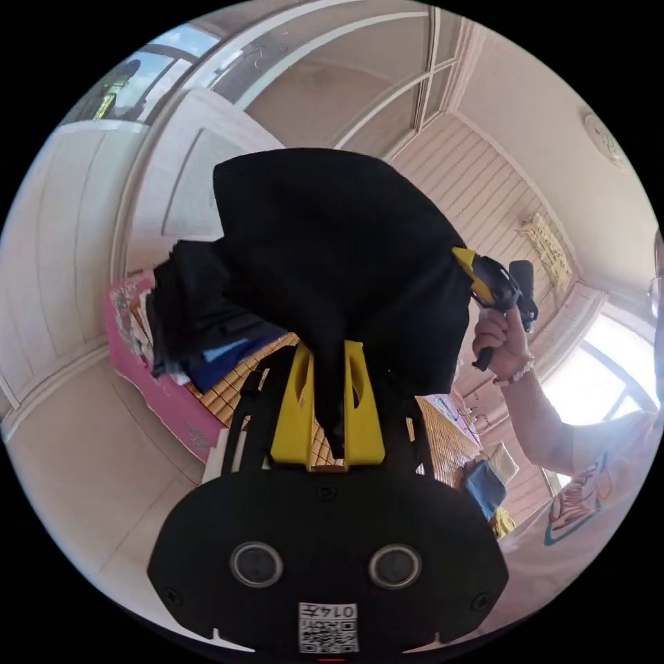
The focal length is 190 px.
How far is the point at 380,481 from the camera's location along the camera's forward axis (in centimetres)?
4.7

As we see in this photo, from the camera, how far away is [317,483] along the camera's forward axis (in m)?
0.05

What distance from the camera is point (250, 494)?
0.139 feet

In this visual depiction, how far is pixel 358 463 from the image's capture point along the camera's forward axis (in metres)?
0.06

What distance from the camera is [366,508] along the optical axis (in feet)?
0.13
